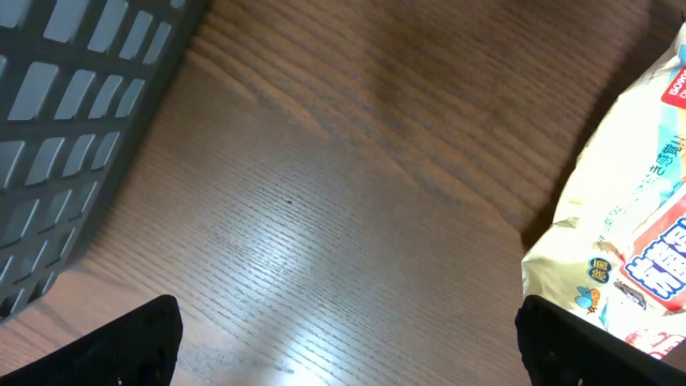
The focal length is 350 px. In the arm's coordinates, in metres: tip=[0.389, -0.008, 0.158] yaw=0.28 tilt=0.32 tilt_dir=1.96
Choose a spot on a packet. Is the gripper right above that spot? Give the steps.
Packet: at (604, 266)
Where the gripper would land: (352, 208)
Offset right in the picture ≈ 0.165 m
Offset up in the picture ≈ -0.029 m
Picture right, in the arm's axes = (cos(yaw), sin(yaw)) = (cos(0.28), sin(0.28)) = (0.961, 0.276)
Picture up, in the arm's axes = (-sin(yaw), cos(yaw)) = (-0.276, 0.961)
Move = offset right × picture right + offset up × picture up = 0.165 × (0.961, 0.276) + (-0.029) × (-0.276, 0.961) = (0.167, 0.018) m
Goal = tip + move = (0.389, -0.008) + (0.167, 0.018) = (0.556, 0.010) m
Length of the move = √(0.167² + 0.018²) = 0.168 m
Lined up (within 0.02 m)? 0.168 ≥ 0.02, so no
